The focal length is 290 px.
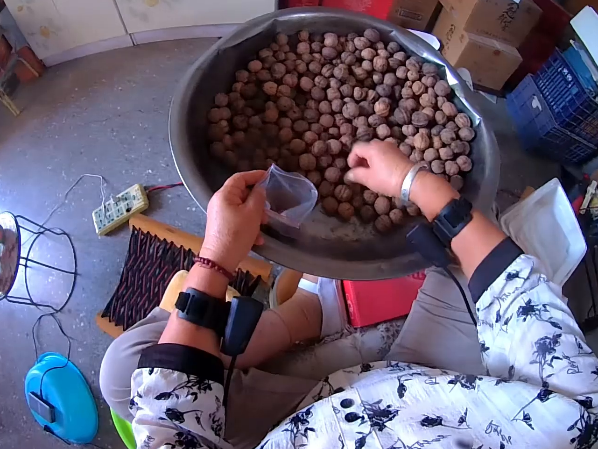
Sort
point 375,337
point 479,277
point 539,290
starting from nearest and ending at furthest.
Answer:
point 539,290 < point 479,277 < point 375,337

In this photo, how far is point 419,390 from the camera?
0.24 meters

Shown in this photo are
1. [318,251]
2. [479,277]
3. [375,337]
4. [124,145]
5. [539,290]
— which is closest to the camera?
[539,290]

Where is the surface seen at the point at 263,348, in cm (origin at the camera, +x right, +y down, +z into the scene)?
(-6.7, 22.6, 48.9)

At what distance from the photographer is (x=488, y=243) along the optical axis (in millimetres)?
307

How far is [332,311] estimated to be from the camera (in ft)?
1.77

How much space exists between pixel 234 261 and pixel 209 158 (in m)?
0.29

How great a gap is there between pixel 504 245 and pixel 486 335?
4.79 inches

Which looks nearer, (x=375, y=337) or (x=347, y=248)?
(x=375, y=337)

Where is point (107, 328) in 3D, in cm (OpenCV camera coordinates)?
(-41.4, 22.1, 48.9)

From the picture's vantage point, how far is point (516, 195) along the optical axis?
98.5 centimetres

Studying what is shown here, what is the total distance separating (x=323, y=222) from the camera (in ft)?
1.91

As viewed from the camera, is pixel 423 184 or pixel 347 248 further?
pixel 347 248

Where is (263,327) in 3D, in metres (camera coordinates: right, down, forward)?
(-0.066, 0.187, 0.500)

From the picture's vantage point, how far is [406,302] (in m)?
0.53

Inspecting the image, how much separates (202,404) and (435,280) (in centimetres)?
44.0

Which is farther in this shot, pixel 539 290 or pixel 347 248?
pixel 347 248

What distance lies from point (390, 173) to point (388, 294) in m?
0.27

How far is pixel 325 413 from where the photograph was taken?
0.818ft

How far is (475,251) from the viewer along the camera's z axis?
323 mm

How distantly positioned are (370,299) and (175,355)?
0.37 metres

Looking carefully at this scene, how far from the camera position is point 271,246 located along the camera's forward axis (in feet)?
1.33

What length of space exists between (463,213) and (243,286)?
42.0 cm
